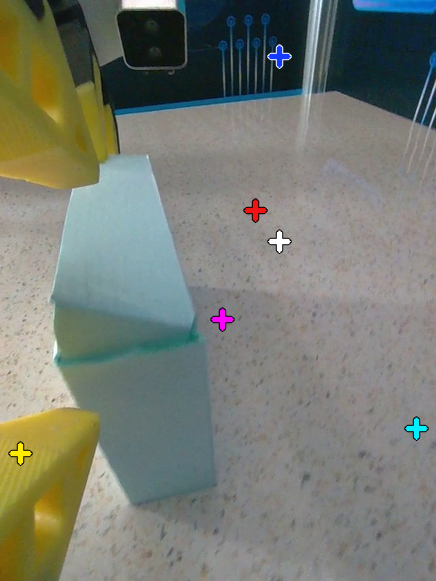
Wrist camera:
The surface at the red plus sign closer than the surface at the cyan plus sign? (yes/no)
no
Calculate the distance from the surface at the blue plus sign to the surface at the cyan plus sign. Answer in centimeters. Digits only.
83.7
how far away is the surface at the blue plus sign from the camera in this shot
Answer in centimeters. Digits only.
77.5
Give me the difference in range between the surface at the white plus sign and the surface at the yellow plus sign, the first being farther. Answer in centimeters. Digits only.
25.2
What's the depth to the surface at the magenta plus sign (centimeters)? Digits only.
24.8
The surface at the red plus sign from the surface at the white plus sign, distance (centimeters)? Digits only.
6.2
